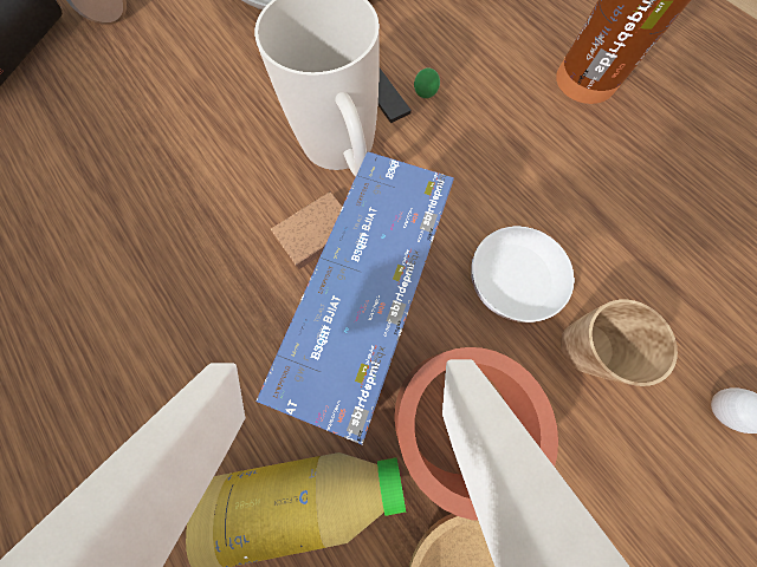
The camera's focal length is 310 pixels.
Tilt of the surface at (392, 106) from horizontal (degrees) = 1
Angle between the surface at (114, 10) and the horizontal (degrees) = 89
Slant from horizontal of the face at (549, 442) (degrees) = 0
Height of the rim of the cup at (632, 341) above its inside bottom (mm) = 46
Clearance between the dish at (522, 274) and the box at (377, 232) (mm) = 36
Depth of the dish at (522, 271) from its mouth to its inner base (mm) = 17
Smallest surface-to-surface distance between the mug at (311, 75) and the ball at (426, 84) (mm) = 53
